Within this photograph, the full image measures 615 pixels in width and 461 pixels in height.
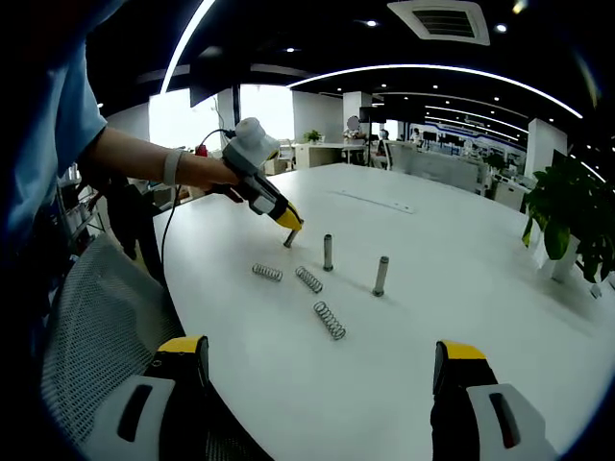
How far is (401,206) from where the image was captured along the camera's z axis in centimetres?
56.5

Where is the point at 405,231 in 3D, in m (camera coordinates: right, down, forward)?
(0.197, -0.028, 0.421)

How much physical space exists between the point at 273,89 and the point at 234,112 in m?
4.25

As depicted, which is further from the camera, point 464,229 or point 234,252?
point 464,229

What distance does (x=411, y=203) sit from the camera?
0.59 m

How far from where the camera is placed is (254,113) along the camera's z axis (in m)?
3.87

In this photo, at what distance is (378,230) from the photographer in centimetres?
42.9

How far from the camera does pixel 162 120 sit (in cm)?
264.8

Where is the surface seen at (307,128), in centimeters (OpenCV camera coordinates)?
(-21.0, -309.1, 478.5)

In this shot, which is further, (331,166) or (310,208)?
(331,166)

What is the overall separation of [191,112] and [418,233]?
182.20 inches

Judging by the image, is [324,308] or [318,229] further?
[318,229]

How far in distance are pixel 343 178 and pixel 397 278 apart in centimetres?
68.7

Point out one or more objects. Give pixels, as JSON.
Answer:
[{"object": "ceiling vent", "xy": [437, 17]}]

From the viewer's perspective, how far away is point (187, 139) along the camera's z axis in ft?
10.48

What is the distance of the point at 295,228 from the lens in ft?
1.14

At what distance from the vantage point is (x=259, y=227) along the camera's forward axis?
463 millimetres

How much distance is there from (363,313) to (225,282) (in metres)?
0.21
